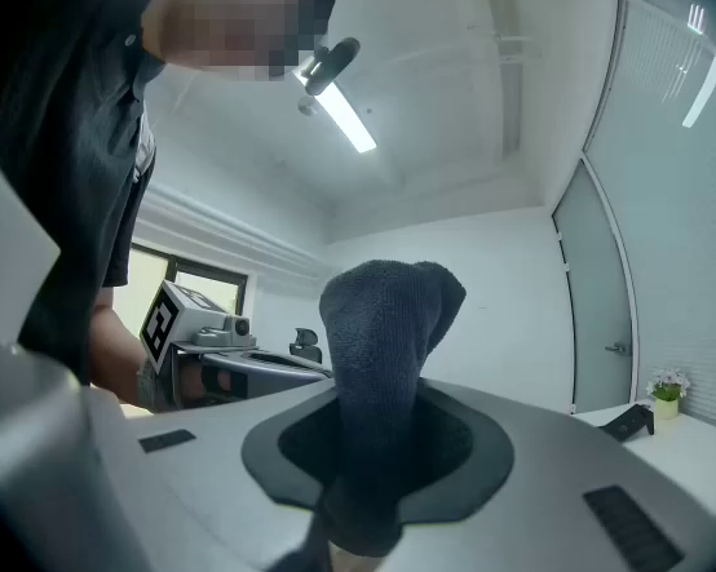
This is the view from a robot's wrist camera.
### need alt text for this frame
Wrist-camera view of a gripper holding a dark grey cloth in a white room, with a person in a dark shirt on the left.

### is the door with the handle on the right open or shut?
The door is shut.

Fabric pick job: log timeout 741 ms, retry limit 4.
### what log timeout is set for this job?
741 ms

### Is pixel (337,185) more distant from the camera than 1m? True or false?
True.

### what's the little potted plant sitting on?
It's sitting on a white table.

